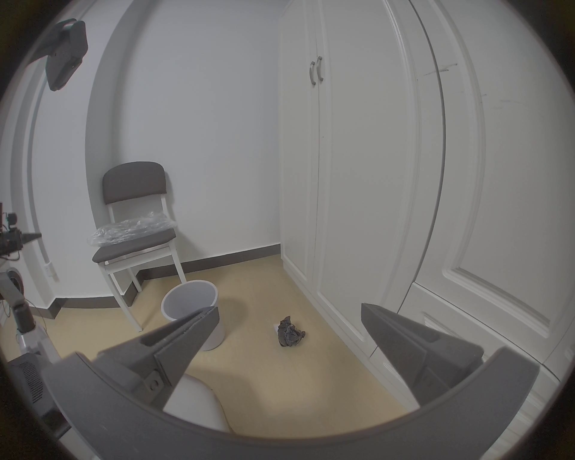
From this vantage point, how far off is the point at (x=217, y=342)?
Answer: 52.9 centimeters.
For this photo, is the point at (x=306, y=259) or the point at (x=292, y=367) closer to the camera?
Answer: Should be the point at (x=292, y=367).
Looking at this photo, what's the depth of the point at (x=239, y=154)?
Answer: It's about 92.9 centimeters away.
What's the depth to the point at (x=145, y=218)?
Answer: 65.4 centimeters or so.
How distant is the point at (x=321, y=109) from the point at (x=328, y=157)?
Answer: 18.2 centimeters or so.
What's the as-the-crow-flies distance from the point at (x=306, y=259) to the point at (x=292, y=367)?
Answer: Somewhere around 47.6 centimeters.
